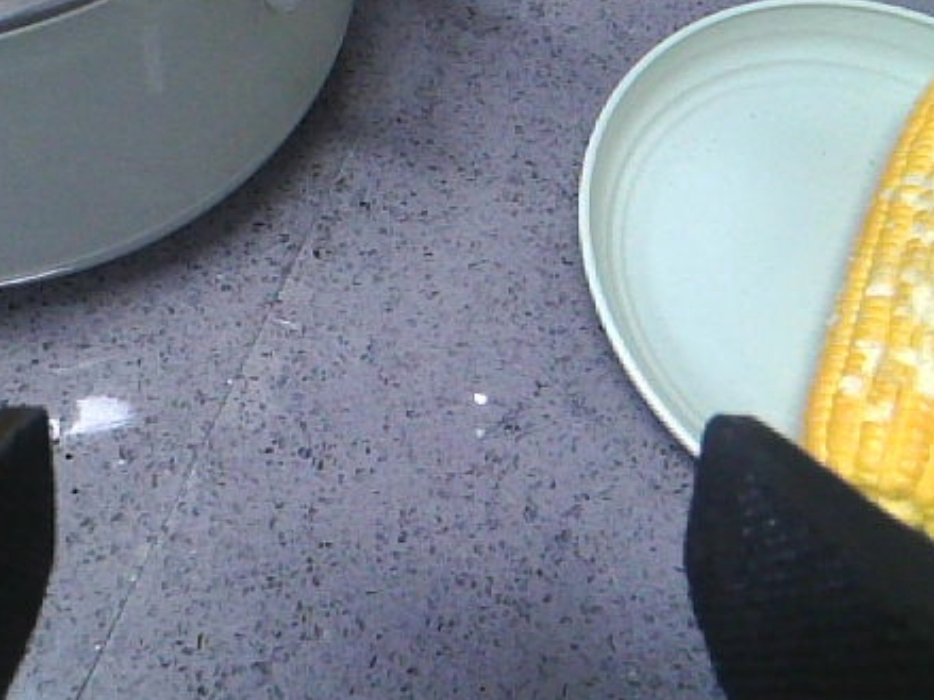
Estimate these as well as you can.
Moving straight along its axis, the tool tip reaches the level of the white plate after 0.25 meters.
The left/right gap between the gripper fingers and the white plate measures 0.13 meters right.
